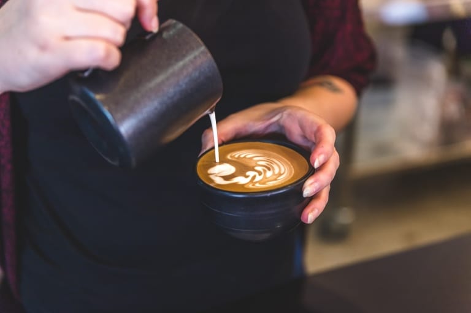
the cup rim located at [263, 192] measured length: 9.4 cm
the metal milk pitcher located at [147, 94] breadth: 8.0 cm
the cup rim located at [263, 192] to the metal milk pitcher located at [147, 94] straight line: 12.5 cm
